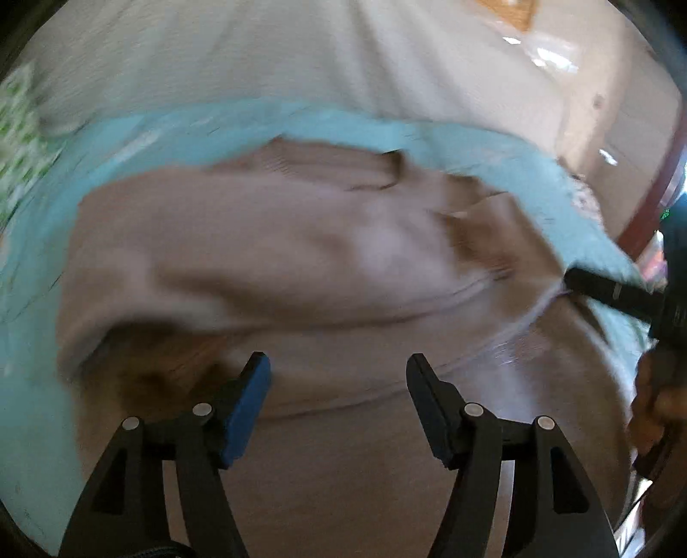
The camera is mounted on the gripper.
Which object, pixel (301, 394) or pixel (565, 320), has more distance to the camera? pixel (565, 320)
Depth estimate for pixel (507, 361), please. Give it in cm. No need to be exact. 19
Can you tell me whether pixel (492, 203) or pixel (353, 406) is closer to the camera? pixel (353, 406)
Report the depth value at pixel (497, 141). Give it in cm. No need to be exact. 49
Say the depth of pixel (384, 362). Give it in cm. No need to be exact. 17
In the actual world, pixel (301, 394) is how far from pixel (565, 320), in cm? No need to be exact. 29
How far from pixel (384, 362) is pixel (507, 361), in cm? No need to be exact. 12
